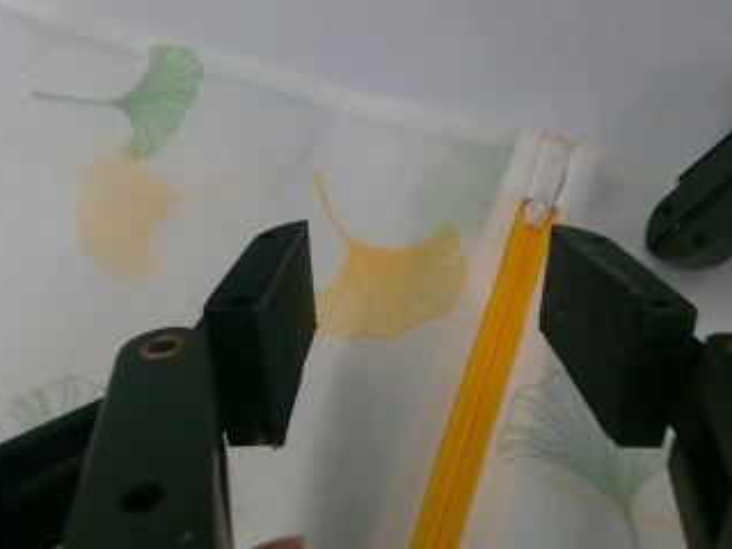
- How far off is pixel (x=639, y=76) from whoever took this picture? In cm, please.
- 18.6 cm
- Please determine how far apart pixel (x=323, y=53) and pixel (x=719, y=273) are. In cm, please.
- 16.0 cm
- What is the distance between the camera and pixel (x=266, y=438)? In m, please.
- 0.081 m
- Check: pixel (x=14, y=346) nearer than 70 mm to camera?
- nope
